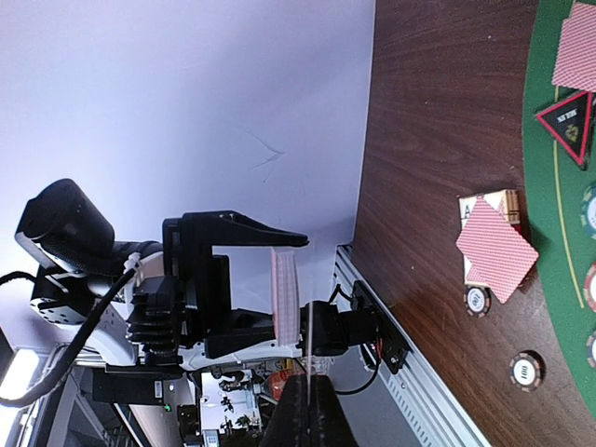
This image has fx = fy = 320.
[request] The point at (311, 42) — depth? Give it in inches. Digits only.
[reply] 20.1
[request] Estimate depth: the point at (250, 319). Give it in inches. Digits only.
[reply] 10.1
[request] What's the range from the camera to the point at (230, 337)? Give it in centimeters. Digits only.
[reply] 21.6
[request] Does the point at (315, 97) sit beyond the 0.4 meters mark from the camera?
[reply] yes
